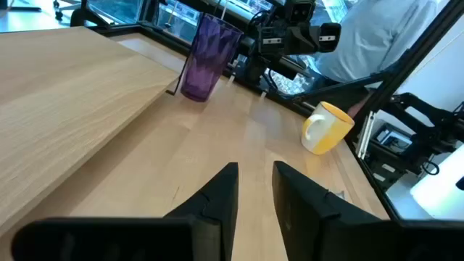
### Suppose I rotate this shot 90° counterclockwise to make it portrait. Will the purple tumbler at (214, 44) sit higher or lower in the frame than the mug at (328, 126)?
lower

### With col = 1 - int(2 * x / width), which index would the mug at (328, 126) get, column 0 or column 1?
column 0

